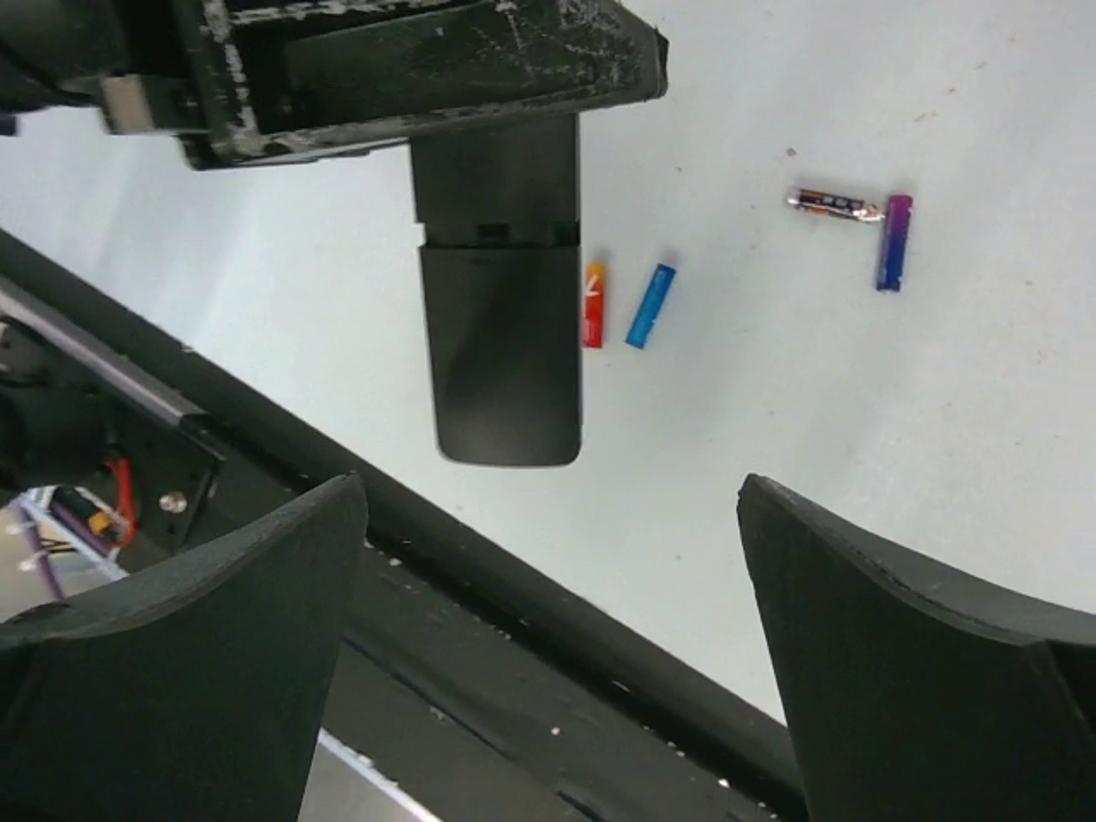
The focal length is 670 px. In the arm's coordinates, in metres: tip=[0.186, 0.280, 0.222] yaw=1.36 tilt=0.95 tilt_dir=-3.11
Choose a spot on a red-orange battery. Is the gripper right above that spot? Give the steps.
Red-orange battery: at (595, 274)
Where the gripper would land: (682, 455)
Offset right in the image ≈ -0.041 m
Offset up in the image ≈ 0.092 m
Image right, in the arm's axes = (cos(yaw), sin(yaw)) = (cos(1.36), sin(1.36)) = (0.209, 0.978)
Image up, in the arm's axes = (-sin(yaw), cos(yaw)) = (-0.978, 0.209)
Move = offset right × image right + offset up × image up = -0.041 × (0.209, 0.978) + 0.092 × (-0.978, 0.209) = (-0.099, -0.021) m
Target = tip + move = (0.186, 0.280) + (-0.099, -0.021) = (0.087, 0.259) m
Length of the move = √((-0.099)² + (-0.021)²) = 0.101 m
Lined up (within 0.02 m)? 0.101 ≥ 0.02, so no
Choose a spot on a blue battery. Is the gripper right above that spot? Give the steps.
Blue battery: at (663, 274)
Where the gripper would land: (682, 455)
Offset right in the image ≈ -0.006 m
Offset up in the image ≈ 0.090 m
Image right, in the arm's axes = (cos(yaw), sin(yaw)) = (cos(1.36), sin(1.36)) = (0.209, 0.978)
Image up, in the arm's axes = (-sin(yaw), cos(yaw)) = (-0.978, 0.209)
Move = offset right × image right + offset up × image up = -0.006 × (0.209, 0.978) + 0.090 × (-0.978, 0.209) = (-0.089, 0.013) m
Target = tip + move = (0.186, 0.280) + (-0.089, 0.013) = (0.097, 0.293) m
Length of the move = √((-0.089)² + 0.013²) = 0.090 m
Lined up (within 0.02 m)? 0.090 ≥ 0.02, so no
